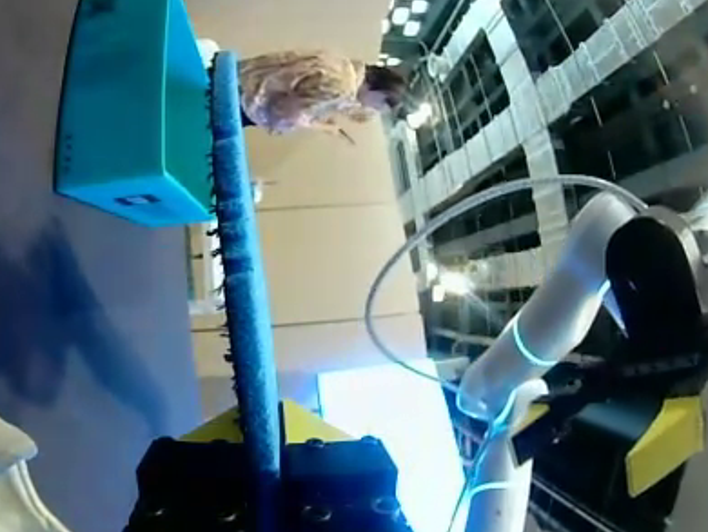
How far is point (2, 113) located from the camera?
220 millimetres

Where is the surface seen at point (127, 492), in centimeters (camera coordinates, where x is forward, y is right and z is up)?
(43.5, -32.1, -35.6)

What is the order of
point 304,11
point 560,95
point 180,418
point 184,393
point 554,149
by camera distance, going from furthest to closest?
point 554,149, point 560,95, point 304,11, point 184,393, point 180,418

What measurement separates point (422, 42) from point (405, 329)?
237.11 inches

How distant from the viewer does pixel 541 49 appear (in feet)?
13.226

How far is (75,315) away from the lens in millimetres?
372

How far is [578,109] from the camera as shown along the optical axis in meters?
3.859

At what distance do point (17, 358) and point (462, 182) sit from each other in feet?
20.997

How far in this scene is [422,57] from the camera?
6376mm

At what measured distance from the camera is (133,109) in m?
0.345

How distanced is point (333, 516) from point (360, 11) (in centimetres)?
262.2

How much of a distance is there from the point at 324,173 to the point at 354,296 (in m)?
0.878

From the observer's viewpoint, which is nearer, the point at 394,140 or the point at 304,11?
the point at 304,11

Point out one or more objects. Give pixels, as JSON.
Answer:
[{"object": "insole", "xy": [242, 266]}]

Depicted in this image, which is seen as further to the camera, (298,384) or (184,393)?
(298,384)

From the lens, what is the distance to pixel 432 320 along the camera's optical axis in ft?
23.281

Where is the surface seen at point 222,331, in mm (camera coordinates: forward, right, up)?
(2193, -782, -401)

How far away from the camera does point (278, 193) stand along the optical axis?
8.198ft
